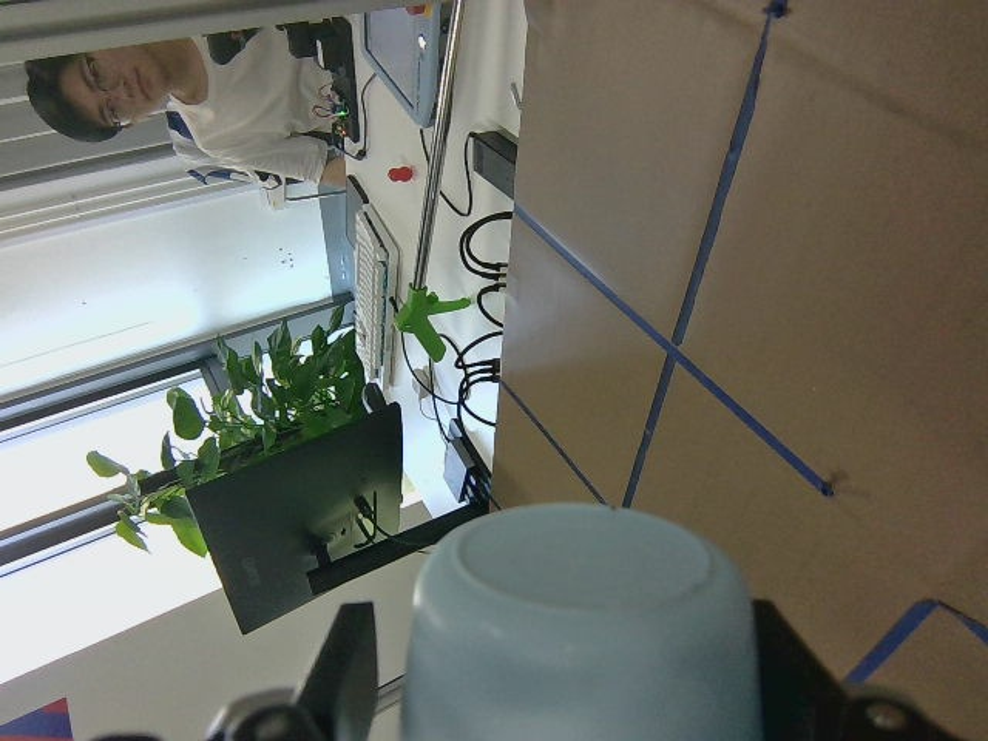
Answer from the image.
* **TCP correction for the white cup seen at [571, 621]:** Right: 0.0 inches, up: 0.9 inches.
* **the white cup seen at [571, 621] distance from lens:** 4.4 inches.
